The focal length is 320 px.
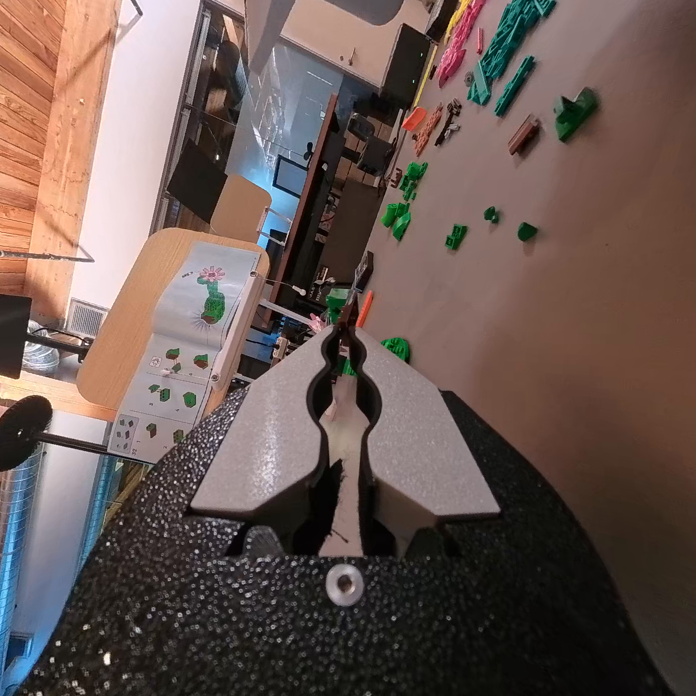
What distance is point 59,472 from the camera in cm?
374.5

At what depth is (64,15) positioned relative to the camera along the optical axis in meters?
3.014

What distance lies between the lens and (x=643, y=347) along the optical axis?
3.74 inches

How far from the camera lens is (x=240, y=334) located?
0.527m

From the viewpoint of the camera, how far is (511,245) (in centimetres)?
17.2

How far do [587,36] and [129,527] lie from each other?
27.2 centimetres

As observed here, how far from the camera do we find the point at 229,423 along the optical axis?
0.082 m

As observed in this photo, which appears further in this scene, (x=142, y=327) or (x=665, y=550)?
(x=142, y=327)

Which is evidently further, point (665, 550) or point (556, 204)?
point (556, 204)

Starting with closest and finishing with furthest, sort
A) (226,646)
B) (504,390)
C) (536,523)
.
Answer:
(226,646) < (536,523) < (504,390)

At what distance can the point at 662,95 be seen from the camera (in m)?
0.118

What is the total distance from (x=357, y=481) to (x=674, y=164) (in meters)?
0.250

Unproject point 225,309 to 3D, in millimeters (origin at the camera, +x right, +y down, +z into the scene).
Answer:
(-203, -59, 528)

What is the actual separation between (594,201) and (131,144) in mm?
4500

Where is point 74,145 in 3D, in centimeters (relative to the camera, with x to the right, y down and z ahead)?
(-271.8, -198.1, 322.1)

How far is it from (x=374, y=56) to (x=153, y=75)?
230.6 cm

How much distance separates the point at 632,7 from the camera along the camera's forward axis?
0.483 ft

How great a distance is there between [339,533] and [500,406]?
193 millimetres

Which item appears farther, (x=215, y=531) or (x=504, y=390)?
(x=504, y=390)

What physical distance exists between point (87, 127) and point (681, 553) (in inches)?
183.52

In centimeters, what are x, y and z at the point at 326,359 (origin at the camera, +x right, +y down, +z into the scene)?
(-0.8, 0.5, 10.9)

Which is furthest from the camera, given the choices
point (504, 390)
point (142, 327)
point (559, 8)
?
point (142, 327)

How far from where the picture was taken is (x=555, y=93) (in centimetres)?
18.0
